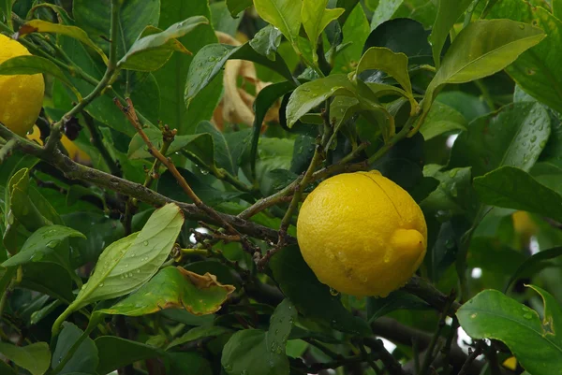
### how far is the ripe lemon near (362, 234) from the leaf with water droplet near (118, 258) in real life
129 millimetres

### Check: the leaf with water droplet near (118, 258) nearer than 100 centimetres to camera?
yes

